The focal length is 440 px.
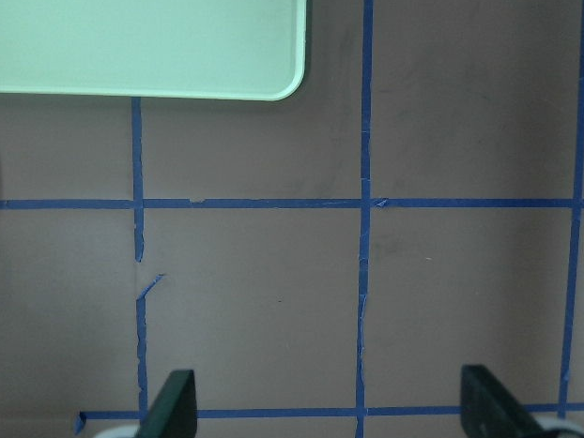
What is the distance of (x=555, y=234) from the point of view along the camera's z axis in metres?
0.483

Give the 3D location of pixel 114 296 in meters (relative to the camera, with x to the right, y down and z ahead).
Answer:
(-0.193, 0.085, 0.472)

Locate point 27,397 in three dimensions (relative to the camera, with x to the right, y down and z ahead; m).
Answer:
(-0.292, 0.197, 0.478)

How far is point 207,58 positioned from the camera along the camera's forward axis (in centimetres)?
45.3

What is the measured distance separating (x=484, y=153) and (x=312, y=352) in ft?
0.948

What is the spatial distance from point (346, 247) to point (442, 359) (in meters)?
0.170

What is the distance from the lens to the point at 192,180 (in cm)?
46.5

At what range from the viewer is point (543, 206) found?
480 millimetres

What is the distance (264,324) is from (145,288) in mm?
135

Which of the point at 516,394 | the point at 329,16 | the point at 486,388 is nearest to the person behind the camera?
the point at 486,388

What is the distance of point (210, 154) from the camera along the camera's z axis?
0.463 metres

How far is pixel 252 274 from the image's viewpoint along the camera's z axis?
0.476 metres

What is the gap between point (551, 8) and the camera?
1.512 feet

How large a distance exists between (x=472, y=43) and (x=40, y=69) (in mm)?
452

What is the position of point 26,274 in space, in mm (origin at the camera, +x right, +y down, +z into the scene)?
(-285, 60, 467)

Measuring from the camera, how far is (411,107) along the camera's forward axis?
466 millimetres

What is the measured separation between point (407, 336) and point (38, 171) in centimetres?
43.8

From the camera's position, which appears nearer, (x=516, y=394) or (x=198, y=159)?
(x=198, y=159)

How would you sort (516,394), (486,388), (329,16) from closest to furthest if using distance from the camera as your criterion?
(486,388)
(329,16)
(516,394)

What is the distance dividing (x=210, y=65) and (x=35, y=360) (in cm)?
37.3

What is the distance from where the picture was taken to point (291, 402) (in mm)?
489

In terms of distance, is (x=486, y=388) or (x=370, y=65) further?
(x=370, y=65)
